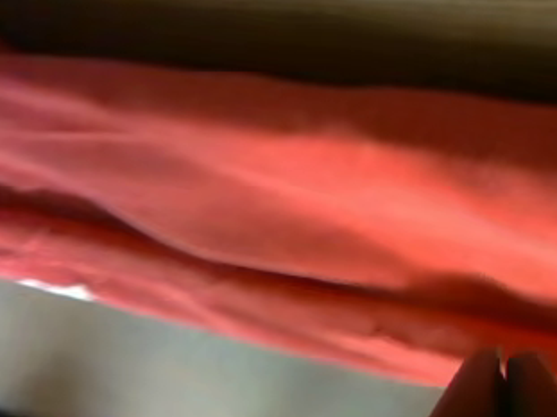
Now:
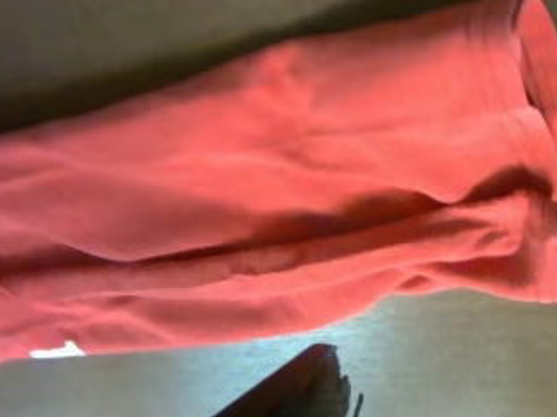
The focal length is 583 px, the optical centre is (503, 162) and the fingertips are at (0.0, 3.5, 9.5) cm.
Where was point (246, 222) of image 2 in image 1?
[402, 272]
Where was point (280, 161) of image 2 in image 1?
[482, 222]
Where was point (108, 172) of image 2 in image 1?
[201, 158]
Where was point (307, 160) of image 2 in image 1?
[528, 233]
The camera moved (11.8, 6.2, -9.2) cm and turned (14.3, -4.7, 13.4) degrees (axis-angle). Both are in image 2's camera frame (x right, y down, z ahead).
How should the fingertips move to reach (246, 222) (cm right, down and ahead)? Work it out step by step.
In image 1: (402, 272)
Lens distortion: small
Without the rotation = (402, 272) rotated by (-14.3, 4.7, -13.4) degrees = (492, 448)
Disparity in x = 492 - 246 = 246 px
Pixels from centre = 492 - 503 = -11 px
Depth = (focal length * move right - pixels from centre * move ahead) / disparity = (583 * 11.8 - (-11) * (-9.2)) / 246 = (6879.4 - 101.2) / 246 = 6778.2 / 246 = 27.6 cm
Right of the camera = (x - centre x) * depth / focal length = (246 - 503) * 27.6 / 583 = -12.2 cm
Down from the camera = (y - centre y) * depth / focal length = (222 - 162) * 27.6 / 583 = 2.8 cm
From the fingertips = (right, down, depth) - fingertips = (-12.2, 2.8, 27.6) - (0.0, 3.5, 9.5) = (-12.2, -0.7, 18.1) cm
Is that point where the fingertips would close? no
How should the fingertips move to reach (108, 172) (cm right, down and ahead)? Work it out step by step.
In image 1: (201, 158)
Lens distortion: small
Without the rotation = (201, 158) rotated by (-14.3, 4.7, -13.4) degrees = (272, 369)
Disparity in y = 369 - 172 = 197 px
Pixels from centre = 369 - 162 = 207 px
Depth = (focal length * move down - pixels from centre * move ahead) / disparity = (583 * 6.2 - 207 * (-9.2)) / 197 = (3614.6 - (-1904.4)) / 197 = 5519 / 197 = 28.0 cm
Right of the camera ~ -19.2 cm
Down from the camera ~ 0.5 cm
From the fingertips = (right, down, depth) - fingertips = (-19.2, 0.5, 28.0) - (0.0, 3.5, 9.5) = (-19.2, -3.0, 18.5) cm
Is that point where the fingertips would close? no
